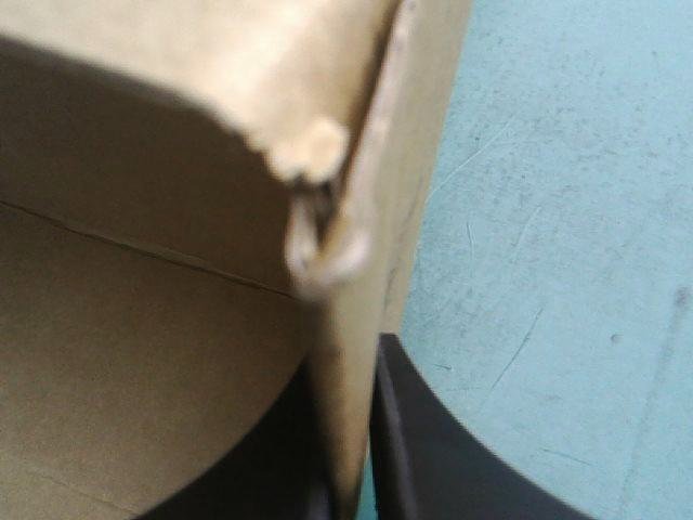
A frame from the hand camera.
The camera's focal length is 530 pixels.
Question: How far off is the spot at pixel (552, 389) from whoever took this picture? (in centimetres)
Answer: 22.4 cm

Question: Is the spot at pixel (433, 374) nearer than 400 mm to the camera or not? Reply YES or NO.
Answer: YES

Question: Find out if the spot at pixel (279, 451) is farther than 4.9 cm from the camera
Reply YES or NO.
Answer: YES

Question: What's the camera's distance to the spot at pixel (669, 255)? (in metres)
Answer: 0.250 m

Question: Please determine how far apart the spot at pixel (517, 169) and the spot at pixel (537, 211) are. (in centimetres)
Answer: 2.5 cm

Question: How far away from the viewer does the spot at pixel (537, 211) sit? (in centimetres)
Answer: 26.0 cm

